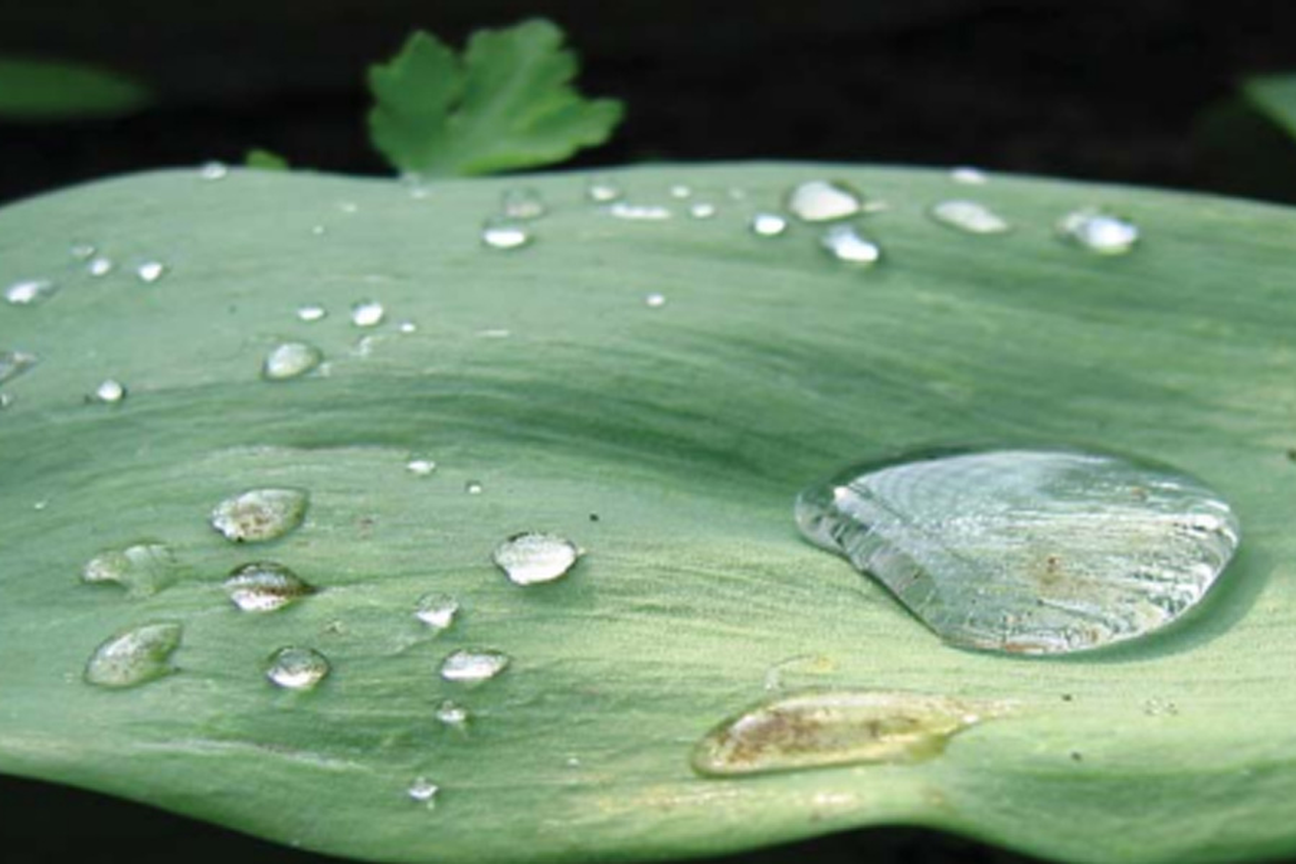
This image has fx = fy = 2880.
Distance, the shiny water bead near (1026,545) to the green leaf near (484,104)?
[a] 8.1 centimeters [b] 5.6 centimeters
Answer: b
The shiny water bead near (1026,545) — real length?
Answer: 1.7 centimeters.
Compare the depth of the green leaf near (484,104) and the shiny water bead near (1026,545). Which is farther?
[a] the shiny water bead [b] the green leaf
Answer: b
